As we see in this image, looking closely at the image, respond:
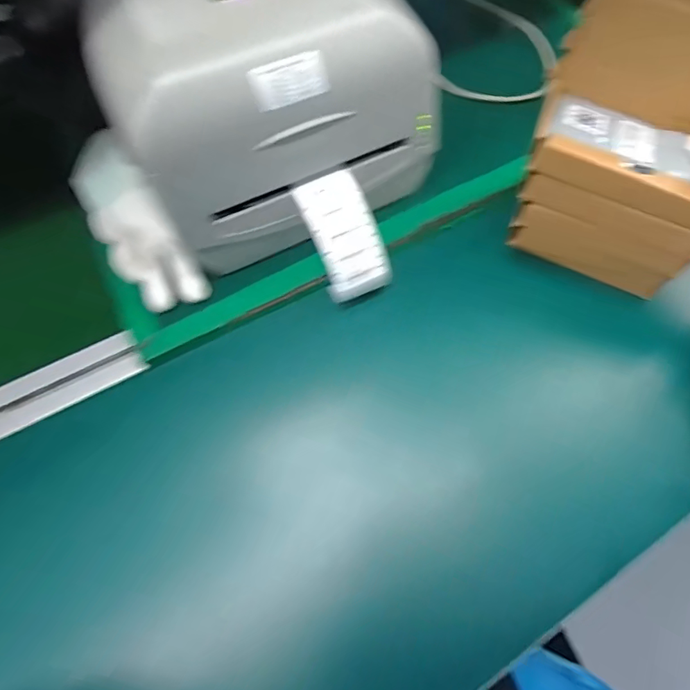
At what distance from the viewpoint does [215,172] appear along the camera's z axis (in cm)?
29.4

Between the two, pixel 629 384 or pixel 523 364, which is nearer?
pixel 629 384

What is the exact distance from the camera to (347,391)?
1.615 feet

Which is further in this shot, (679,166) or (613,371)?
(613,371)

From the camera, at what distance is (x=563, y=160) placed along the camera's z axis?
0.921 feet

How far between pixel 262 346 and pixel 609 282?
0.315m

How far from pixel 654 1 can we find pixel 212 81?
0.263m

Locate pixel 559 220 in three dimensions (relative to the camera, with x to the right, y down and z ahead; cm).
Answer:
(17.4, -10.2, 34.8)

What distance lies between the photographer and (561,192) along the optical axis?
32.0 cm

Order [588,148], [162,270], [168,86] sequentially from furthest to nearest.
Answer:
[162,270] > [588,148] > [168,86]

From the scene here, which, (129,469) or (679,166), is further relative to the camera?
(129,469)

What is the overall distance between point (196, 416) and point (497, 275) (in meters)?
0.308

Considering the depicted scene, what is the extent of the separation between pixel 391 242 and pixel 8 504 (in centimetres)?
35.8

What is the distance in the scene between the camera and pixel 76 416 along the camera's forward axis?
0.404 m

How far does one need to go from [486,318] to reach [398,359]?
0.323 ft

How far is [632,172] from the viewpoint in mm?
269

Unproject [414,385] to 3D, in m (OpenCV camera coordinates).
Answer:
(0.075, 0.037, 0.488)

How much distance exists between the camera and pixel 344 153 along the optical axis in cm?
33.4

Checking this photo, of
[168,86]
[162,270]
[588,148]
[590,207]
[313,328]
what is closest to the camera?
[168,86]

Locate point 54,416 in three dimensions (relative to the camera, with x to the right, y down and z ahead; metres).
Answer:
(-0.214, 0.047, 0.395)

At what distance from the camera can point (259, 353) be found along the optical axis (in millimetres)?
439

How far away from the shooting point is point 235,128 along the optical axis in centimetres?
27.8

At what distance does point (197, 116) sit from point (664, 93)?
31.1 cm
